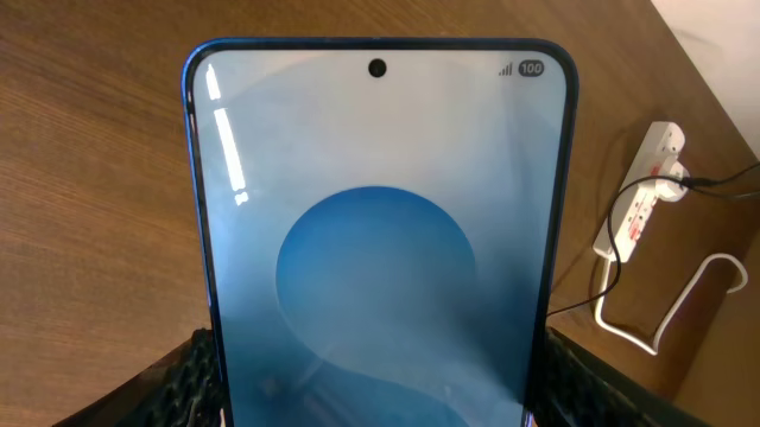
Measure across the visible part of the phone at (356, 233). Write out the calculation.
Real span ≈ 7.5 cm
Edge pixels: (201, 233), (557, 233)
Apparent span = 557 − 201 = 356 px
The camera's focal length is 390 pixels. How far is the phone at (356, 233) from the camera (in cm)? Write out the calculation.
Distance = focal length × real span / apparent span = 390 × 7.5 / 356 = 8.2 cm
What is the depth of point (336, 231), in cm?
8.0
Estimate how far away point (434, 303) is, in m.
0.08
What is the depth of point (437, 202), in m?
0.08
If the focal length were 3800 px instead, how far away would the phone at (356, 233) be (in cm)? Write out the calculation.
Distance = focal length × real span / apparent span = 3800 × 7.5 / 356 = 80.1 cm
